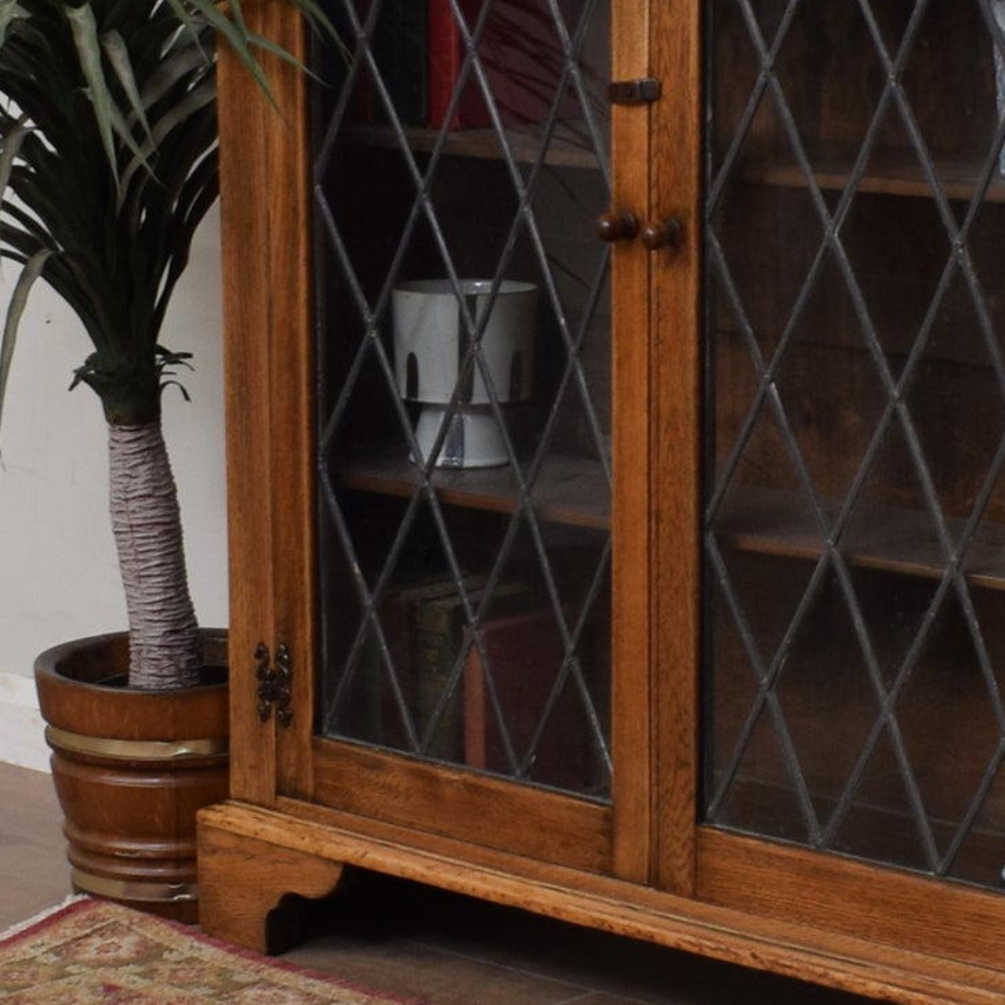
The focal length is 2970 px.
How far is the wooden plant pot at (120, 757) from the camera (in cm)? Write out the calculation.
Endpoints: (126, 633), (126, 902)
Real size ≈ 30.9 cm
Size in pixels = 902 - 633 = 269 px
Depth = focal length * real size / size in pixels = 2970 * 30.9 / 269 = 341.2 cm
